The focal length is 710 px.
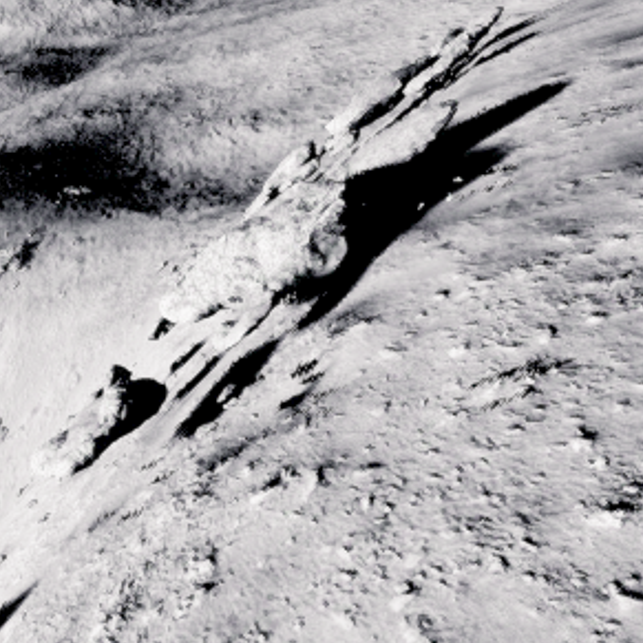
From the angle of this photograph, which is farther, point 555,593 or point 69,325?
point 69,325

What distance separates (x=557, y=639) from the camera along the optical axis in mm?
1782

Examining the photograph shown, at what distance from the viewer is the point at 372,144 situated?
6.38 meters

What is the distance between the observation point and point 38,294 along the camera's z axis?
50738 millimetres

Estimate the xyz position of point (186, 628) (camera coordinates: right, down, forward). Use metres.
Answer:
(-0.47, 1.04, 2.40)

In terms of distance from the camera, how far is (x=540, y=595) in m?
1.91

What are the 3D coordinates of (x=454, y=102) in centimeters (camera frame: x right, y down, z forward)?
(109, -187, 616)

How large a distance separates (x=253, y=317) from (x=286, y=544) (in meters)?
2.11

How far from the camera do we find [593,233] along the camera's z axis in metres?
3.72

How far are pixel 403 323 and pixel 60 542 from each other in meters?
3.19

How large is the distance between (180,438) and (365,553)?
2.90 metres

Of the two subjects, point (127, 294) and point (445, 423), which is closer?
point (445, 423)

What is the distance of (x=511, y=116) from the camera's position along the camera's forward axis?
6710 millimetres

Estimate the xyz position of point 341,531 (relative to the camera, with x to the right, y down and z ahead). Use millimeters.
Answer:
(51, 700, 2431)

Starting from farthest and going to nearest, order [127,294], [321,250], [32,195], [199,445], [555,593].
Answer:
[32,195] > [127,294] > [321,250] > [199,445] > [555,593]

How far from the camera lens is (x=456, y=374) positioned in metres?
3.04

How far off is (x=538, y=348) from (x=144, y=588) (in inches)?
75.6

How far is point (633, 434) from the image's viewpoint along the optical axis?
231cm

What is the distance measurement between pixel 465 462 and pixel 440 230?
248cm

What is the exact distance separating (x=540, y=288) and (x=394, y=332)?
0.70m

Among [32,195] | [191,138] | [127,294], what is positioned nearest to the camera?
[127,294]

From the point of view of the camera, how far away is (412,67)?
39.9 feet

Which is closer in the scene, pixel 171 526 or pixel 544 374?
pixel 544 374
